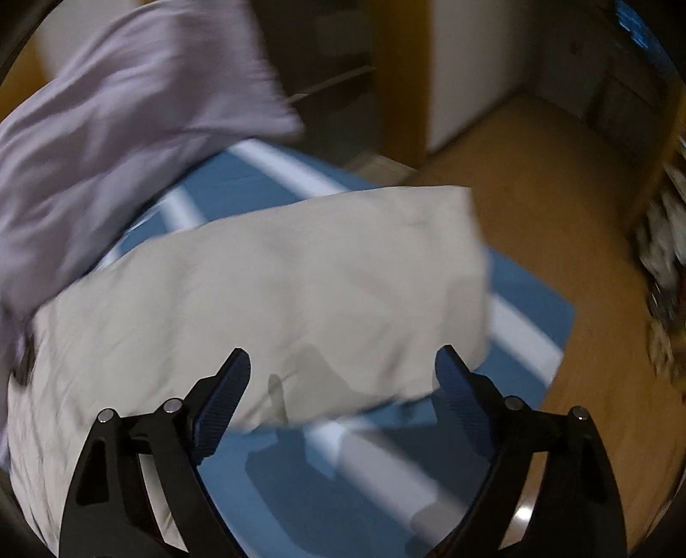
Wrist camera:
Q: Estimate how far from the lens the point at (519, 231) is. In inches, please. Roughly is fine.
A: around 42 in
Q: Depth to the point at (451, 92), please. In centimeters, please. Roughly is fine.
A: around 110 cm
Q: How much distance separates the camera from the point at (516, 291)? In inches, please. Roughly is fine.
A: around 7 in
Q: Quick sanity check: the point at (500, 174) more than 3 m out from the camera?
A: no
